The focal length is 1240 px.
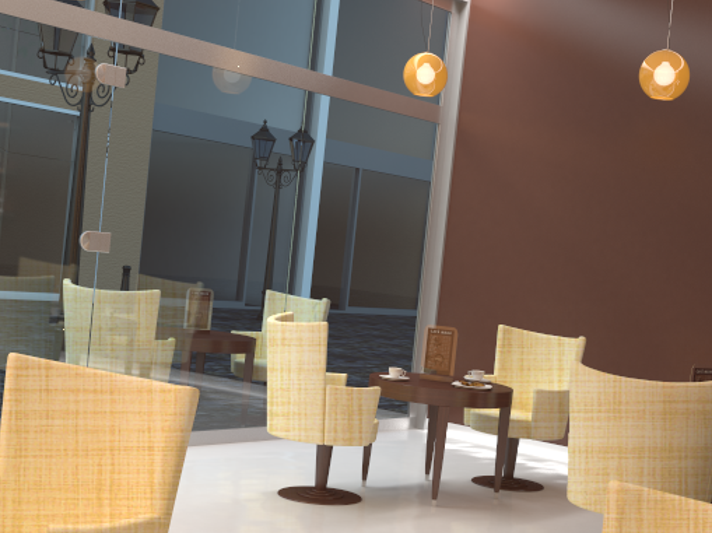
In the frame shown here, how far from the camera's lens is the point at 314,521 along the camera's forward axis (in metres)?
6.44

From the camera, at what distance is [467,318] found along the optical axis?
391 inches

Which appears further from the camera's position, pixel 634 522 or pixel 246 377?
pixel 246 377

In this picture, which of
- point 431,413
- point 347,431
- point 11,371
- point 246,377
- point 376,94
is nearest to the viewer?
point 11,371

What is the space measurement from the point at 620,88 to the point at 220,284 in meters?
3.28

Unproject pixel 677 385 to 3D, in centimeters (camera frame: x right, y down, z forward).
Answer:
(141, 52, 534)

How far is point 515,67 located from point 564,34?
497 mm

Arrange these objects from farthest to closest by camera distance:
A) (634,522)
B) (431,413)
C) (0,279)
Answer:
(431,413), (0,279), (634,522)

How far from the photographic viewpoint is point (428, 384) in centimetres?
728

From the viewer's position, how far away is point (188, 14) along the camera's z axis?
8076mm

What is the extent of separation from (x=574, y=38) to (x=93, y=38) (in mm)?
3725

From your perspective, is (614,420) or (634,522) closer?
(634,522)

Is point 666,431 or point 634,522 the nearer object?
point 634,522

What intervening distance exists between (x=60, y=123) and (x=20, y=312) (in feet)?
3.66

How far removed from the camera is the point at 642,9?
9035 mm

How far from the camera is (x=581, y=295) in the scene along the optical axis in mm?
9249

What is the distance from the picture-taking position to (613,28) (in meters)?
9.20

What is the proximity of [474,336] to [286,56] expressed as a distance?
8.90 feet

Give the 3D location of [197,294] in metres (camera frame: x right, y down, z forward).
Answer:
(-1.03, 0.19, 8.33)

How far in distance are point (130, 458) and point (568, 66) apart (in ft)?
21.5

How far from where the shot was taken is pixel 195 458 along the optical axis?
26.1 ft

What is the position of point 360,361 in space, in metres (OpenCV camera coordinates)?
(0.04, 0.74, 9.60)

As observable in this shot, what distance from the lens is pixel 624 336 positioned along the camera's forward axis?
8960mm
